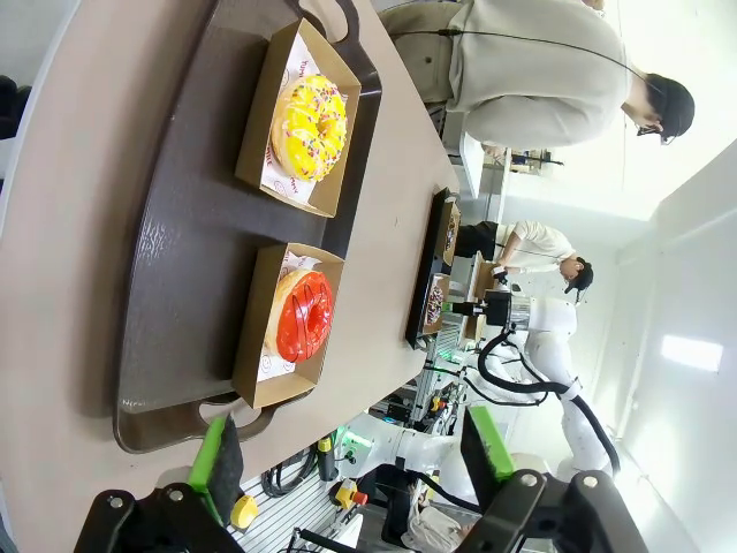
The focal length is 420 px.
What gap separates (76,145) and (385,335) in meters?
0.696

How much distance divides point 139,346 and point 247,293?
0.124 meters

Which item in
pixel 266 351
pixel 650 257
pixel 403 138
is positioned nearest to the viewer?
pixel 266 351

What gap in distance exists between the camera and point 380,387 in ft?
2.865

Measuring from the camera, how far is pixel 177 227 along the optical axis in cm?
27.1

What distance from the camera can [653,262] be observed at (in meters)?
3.291

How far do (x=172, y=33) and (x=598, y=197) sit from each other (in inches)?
174.19

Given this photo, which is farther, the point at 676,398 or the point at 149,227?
the point at 676,398

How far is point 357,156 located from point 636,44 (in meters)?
3.850

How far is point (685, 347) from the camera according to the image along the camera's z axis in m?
2.417

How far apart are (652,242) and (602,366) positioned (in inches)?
60.58

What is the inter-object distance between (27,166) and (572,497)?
26.0 cm

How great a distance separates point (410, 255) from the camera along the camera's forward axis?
2.890 feet

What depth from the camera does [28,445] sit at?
17.5 centimetres

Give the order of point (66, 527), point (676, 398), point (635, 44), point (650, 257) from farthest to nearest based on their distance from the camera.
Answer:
point (650, 257) > point (635, 44) > point (676, 398) > point (66, 527)

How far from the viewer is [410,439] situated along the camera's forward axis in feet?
3.588

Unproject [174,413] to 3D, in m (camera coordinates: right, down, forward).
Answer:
(-0.145, 0.099, 0.292)

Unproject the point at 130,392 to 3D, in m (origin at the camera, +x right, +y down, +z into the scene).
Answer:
(-0.160, 0.074, 0.253)

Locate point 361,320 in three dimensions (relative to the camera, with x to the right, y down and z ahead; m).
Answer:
(0.000, 0.058, 0.674)

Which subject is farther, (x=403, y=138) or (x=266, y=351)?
(x=403, y=138)

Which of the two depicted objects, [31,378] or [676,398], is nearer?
[31,378]

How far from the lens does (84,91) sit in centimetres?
17.8

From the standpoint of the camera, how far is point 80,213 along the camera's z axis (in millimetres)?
198
